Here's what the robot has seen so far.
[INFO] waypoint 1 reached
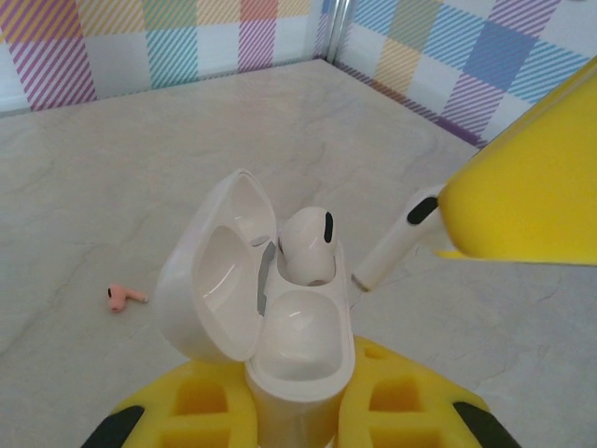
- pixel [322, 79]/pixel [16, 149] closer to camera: pixel [16, 149]
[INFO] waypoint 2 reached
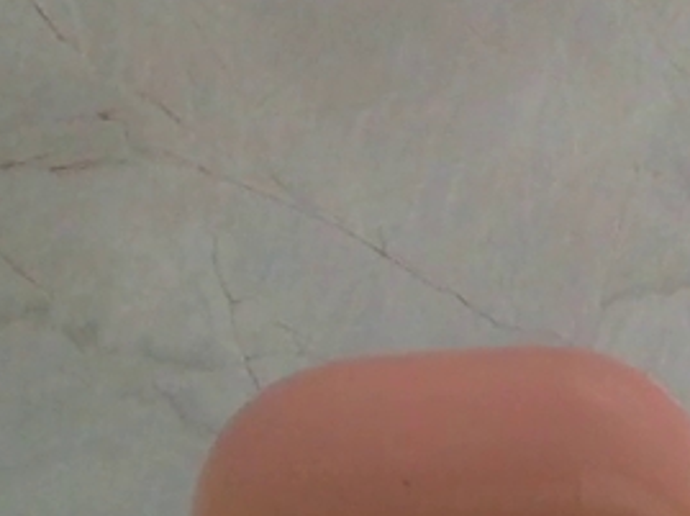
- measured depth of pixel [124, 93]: 18.0 cm
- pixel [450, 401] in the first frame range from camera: 6.0 cm
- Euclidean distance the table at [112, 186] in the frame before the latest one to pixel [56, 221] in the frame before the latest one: 7.0 cm
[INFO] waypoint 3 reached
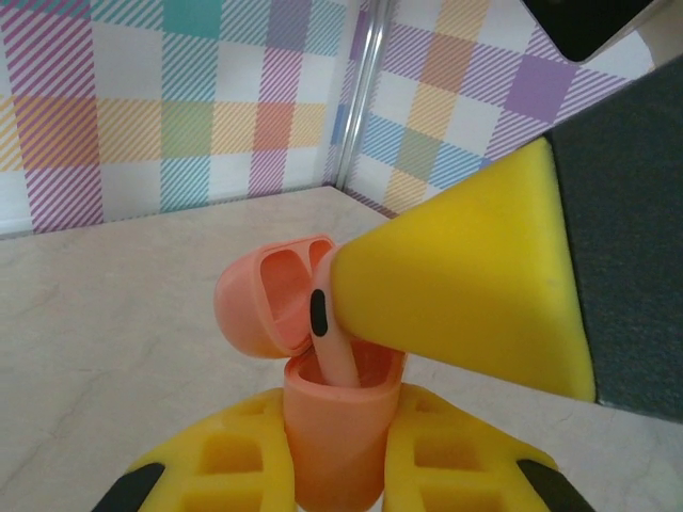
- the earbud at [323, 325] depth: 7.2 cm
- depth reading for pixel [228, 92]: 66.5 cm
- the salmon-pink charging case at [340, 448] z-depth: 6.7 cm
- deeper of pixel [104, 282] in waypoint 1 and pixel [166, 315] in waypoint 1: pixel [104, 282] in waypoint 1
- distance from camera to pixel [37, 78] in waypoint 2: 17.0 cm
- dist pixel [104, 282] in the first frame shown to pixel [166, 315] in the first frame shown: 30.0 cm
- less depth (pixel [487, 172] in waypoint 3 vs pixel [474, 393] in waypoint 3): pixel [487, 172] in waypoint 3
